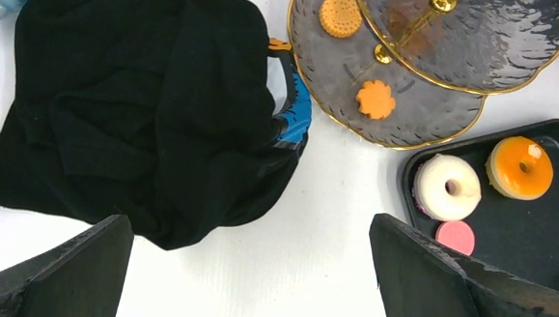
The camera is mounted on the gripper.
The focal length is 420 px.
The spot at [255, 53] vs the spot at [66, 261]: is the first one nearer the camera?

No

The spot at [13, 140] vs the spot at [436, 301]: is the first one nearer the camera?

No

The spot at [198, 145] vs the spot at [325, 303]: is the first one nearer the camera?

Yes

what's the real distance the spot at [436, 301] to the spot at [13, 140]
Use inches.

15.3 inches

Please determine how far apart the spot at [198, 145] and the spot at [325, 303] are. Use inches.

8.1 inches

